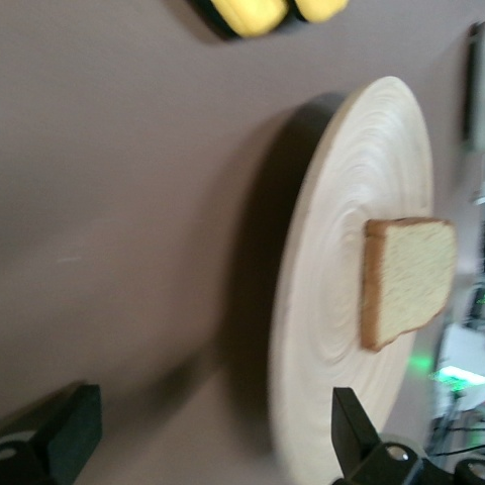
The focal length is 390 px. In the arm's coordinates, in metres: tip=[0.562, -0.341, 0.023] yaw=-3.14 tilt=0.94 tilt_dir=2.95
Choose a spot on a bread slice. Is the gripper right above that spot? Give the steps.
Bread slice: pixel (411, 253)
Where the gripper would land: (174, 375)
Error right in the image ≈ 0.210 m
Error up in the image ≈ 0.019 m
Image right, in the arm's axes = (cos(yaw), sin(yaw)) = (cos(-3.14), sin(-3.14)) = (-1.000, -0.002)
Image up, in the arm's axes = (-sin(yaw), cos(yaw)) = (0.002, -1.000)
Move = error right × image right + error up × image up = 0.210 × (-1.000, -0.002) + 0.019 × (0.002, -1.000) = (-0.210, -0.019) m
Goal = tip + move = (0.562, -0.341) + (-0.210, -0.019) = (0.352, -0.360) m
Length of the move = √((-0.210)² + (-0.019)²) = 0.211 m
Lined up (within 0.02 m)? 0.211 ≥ 0.02, so no
